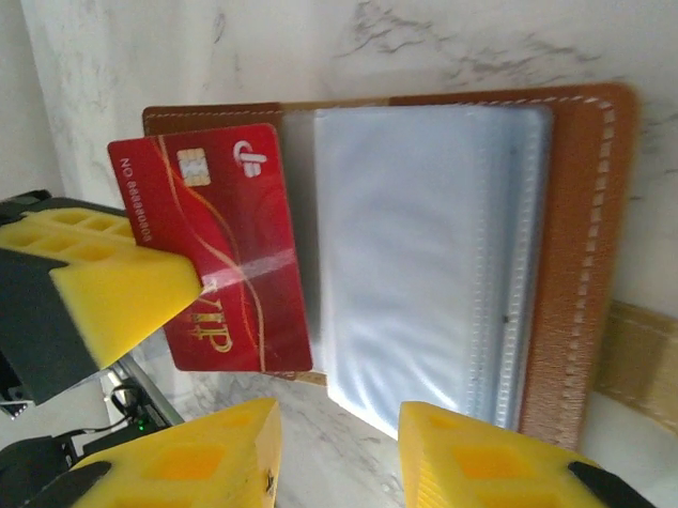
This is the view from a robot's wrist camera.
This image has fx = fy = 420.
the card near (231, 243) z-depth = 13.5 cm
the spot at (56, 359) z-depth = 13.0 cm
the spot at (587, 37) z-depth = 7.9 cm
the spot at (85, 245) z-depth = 13.5 cm
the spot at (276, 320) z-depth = 14.3 cm
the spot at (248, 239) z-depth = 13.4 cm
